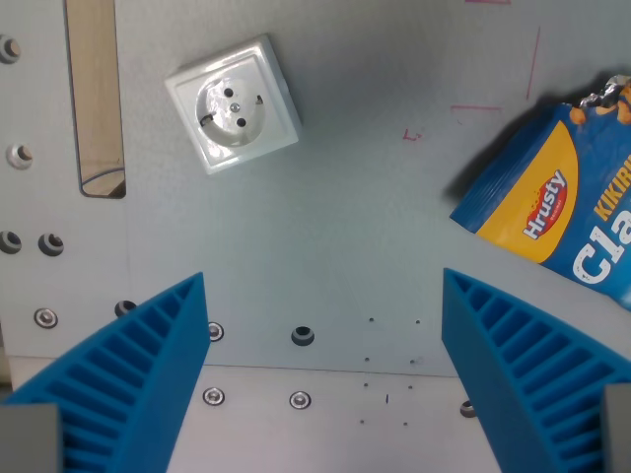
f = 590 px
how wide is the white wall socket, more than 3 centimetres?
Yes
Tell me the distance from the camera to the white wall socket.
~32 centimetres
